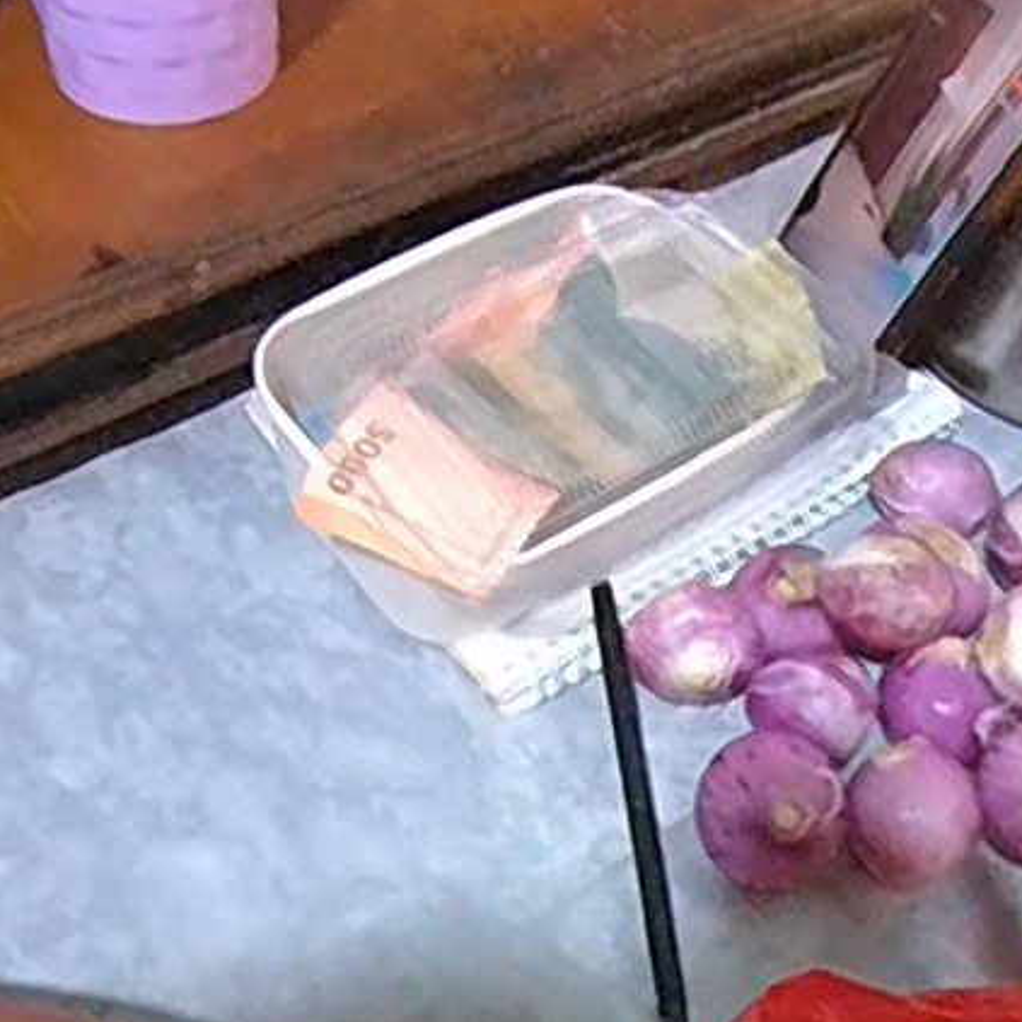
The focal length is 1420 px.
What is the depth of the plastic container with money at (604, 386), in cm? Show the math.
Endpoints: (310, 526), (799, 268)
Physical span ≈ 17.8 cm
Span in the image = √((799 - 310)² + (526 - 268)²) = 553 px
Depth = focal length × physical span / span in the image = 1420 × 17.8 / 553 = 45.7 cm
